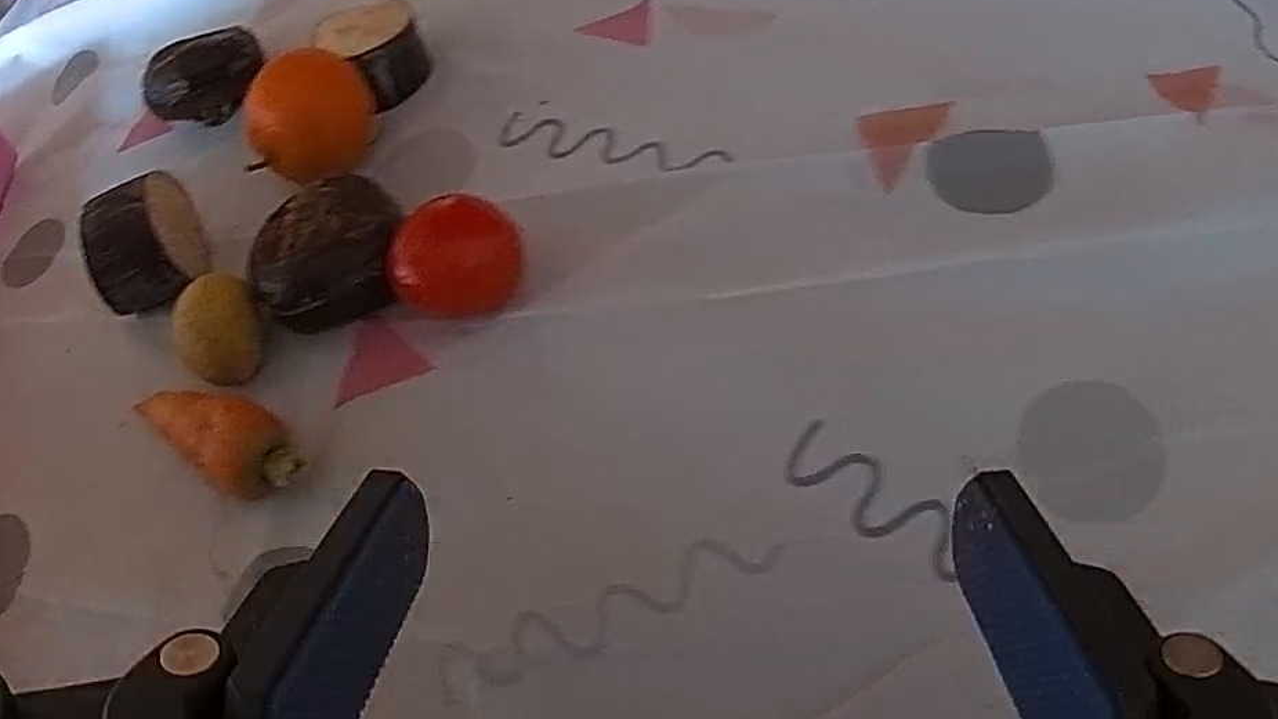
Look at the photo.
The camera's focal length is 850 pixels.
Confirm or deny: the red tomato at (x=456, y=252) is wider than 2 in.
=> nope
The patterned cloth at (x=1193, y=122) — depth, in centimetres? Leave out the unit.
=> 19.1
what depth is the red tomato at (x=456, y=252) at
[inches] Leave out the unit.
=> 7.2
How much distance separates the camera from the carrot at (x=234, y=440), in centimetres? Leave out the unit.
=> 16.0
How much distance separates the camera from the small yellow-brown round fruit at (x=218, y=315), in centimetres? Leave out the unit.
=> 18.2
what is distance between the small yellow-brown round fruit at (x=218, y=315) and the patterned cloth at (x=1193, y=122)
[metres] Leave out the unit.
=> 0.249
